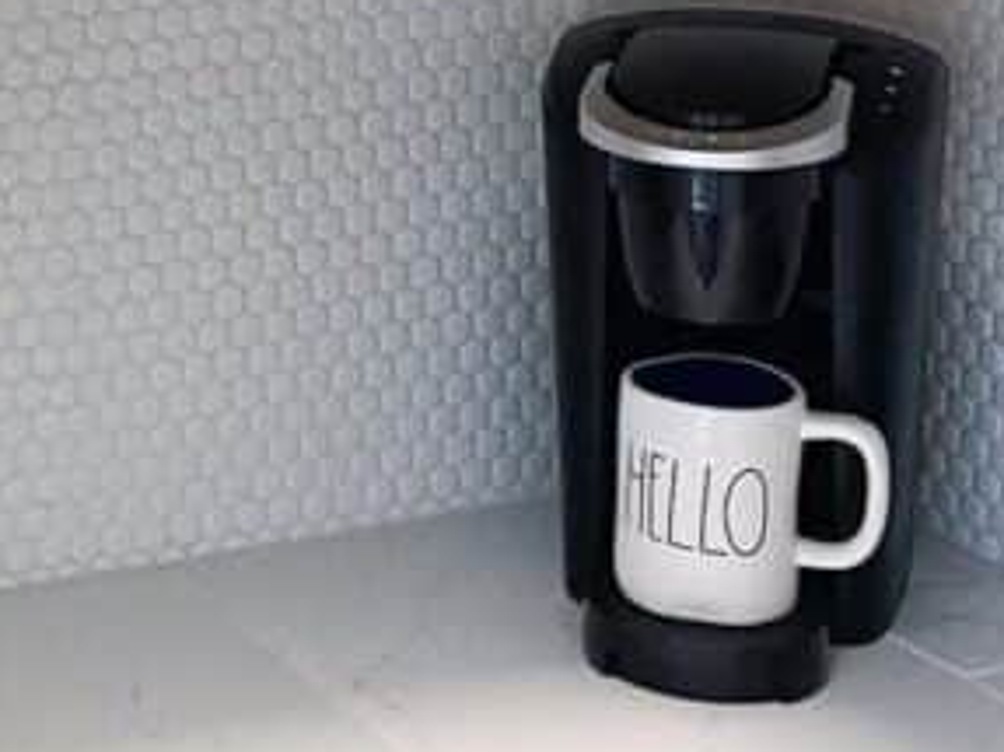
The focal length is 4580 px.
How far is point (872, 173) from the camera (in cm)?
210.9
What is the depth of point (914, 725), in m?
2.083
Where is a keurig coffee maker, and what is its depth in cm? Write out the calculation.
Pixel: (739, 334)
Endpoints: (729, 697), (746, 12)
Span in the image = √((746 − 729)² + (697 − 12)²) = 685 px
Real span ≈ 31.9 cm
Distance from the camera = focal length × real span ÷ span in the image = 4580 × 31.9 ÷ 685 = 213.3 cm
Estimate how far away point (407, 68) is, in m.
2.297
